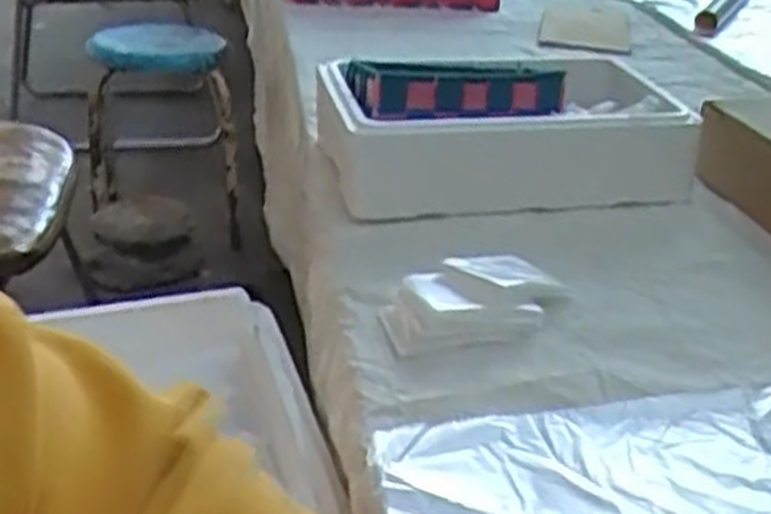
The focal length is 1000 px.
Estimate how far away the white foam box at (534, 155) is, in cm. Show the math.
Edge pixels: (319, 140), (699, 135)
Real size ≈ 36.7 cm
Size in pixels = √((699 - 319)² + (140 - 135)²) = 380 px
Depth = focal length × real size / size in pixels = 1000 × 36.7 / 380 = 96.6 cm
